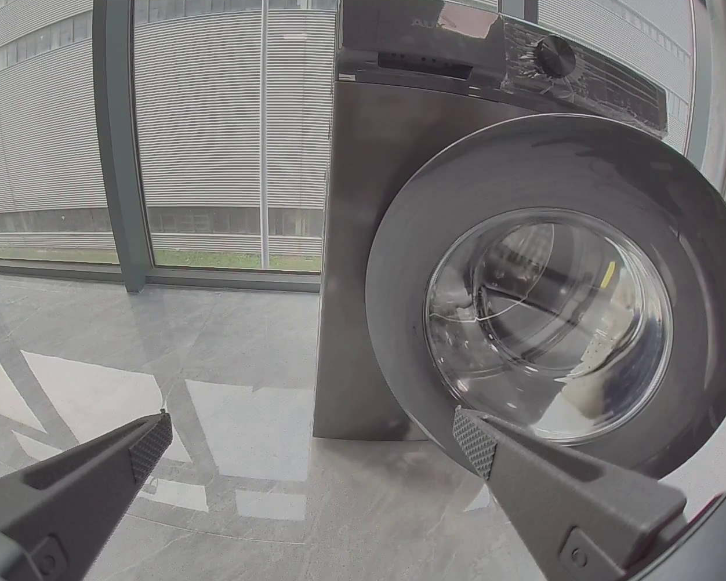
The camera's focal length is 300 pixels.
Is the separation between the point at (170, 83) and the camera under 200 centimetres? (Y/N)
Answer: Y.
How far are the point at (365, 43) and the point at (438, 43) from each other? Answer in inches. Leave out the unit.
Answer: 3.6
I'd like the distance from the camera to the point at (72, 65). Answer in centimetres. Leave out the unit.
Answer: 63.6
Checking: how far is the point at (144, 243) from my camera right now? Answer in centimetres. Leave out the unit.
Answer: 106.5
